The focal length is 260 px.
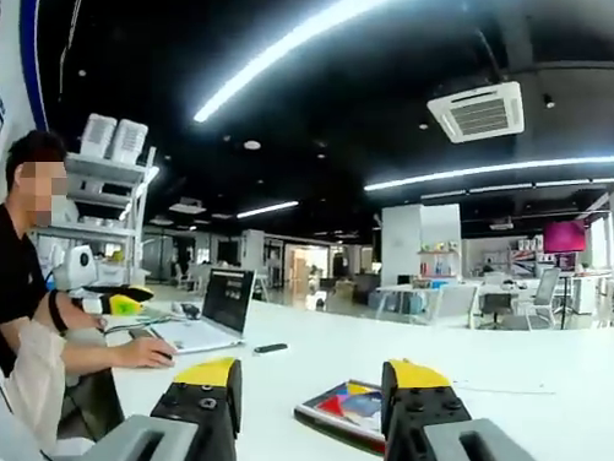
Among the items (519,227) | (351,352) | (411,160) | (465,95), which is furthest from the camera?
(519,227)

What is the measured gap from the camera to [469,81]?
161.3 cm

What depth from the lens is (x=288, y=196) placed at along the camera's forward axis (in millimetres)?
5044

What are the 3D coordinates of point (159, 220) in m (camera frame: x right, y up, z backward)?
(-3.300, 0.264, -5.173)

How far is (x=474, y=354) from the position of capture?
606 millimetres

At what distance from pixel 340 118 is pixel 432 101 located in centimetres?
109.9

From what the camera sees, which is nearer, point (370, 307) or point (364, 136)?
point (364, 136)

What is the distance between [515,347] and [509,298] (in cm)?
247.1

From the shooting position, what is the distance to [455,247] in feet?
11.16

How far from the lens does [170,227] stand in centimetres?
526.1

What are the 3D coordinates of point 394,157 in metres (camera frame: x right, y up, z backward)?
(1.190, 1.012, -3.340)

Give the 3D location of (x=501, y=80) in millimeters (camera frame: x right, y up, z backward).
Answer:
(1556, 1241, -1382)

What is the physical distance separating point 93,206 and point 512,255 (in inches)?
280.86

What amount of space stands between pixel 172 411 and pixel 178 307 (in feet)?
4.60

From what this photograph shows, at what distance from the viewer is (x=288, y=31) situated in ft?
4.96

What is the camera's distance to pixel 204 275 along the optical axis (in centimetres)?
494.4

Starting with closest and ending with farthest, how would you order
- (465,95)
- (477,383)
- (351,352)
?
(477,383) < (351,352) < (465,95)

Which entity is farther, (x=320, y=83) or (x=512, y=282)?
(x=512, y=282)

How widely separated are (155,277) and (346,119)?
5125mm

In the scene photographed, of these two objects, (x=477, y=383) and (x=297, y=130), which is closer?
(x=477, y=383)

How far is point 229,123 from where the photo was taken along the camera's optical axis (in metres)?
2.83

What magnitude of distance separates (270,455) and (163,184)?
5273mm

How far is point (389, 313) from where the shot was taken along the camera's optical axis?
4.50 metres
